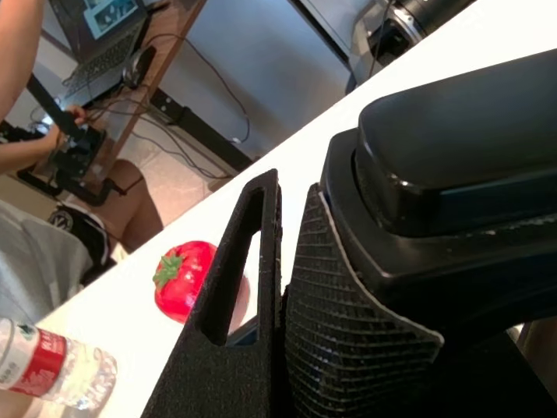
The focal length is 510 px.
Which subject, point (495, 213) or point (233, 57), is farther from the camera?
point (233, 57)

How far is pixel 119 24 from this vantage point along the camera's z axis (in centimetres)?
132.9

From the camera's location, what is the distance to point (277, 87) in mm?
1872

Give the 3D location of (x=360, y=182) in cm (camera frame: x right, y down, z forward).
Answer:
(1.1, -0.4, 7.0)

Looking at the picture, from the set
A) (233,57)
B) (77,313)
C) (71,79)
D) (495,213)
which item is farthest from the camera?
(233,57)

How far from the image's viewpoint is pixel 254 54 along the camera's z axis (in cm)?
176.1

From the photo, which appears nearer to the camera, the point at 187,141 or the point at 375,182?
the point at 375,182

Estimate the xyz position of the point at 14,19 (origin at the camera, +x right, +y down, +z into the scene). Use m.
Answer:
(-0.396, -0.283, 0.760)

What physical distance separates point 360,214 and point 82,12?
1529 mm

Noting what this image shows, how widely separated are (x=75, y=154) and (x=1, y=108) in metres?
0.291

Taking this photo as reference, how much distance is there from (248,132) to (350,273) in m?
1.894

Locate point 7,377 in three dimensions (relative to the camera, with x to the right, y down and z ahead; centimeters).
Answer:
(-25.3, 15.8, 47.0)

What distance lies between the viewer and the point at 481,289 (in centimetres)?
5.7

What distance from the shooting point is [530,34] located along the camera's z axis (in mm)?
391

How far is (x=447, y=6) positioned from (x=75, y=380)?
3.375ft

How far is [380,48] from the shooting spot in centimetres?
140.8

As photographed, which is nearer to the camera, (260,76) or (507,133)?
(507,133)

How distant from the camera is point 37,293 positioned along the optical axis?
995 millimetres

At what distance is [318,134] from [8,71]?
55.1 centimetres

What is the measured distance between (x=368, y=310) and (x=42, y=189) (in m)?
1.414

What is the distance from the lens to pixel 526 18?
401 millimetres

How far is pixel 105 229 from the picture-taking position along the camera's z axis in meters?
1.225

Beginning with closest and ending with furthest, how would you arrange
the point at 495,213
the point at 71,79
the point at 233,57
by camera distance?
the point at 495,213, the point at 71,79, the point at 233,57
